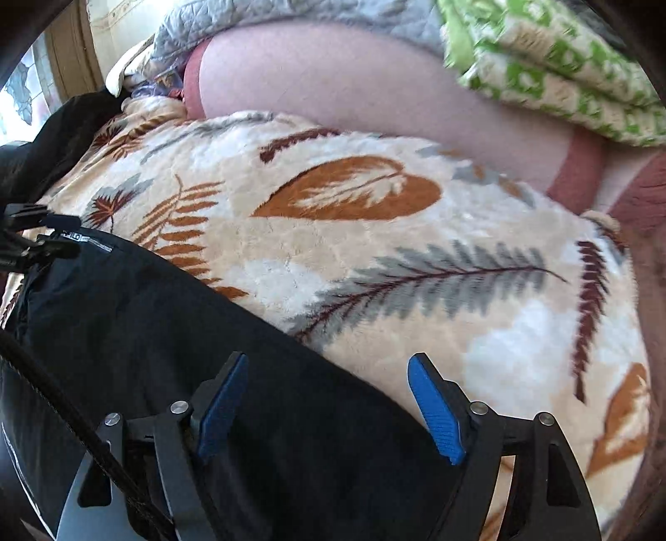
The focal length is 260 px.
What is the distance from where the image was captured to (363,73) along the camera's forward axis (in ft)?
0.83

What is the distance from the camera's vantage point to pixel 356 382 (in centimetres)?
13.4

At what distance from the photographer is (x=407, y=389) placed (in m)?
0.14

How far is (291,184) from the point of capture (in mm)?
228

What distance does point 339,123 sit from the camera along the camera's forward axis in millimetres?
323

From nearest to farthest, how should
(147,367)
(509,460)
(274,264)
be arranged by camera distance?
(509,460)
(147,367)
(274,264)

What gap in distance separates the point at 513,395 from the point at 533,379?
2.2 centimetres

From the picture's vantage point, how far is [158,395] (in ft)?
0.41

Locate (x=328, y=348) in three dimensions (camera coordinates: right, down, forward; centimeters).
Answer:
(0.0, 3.7, 15.1)

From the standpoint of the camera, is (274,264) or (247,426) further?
(274,264)

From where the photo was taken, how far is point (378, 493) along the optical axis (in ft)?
0.32

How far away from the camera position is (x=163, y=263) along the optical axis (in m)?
0.17

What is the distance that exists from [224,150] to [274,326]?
0.801 feet

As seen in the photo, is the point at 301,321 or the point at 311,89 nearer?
the point at 301,321

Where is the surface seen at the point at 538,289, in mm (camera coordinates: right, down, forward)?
(172, 2, 159)

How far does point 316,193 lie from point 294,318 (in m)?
0.12

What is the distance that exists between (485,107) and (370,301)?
0.29 m
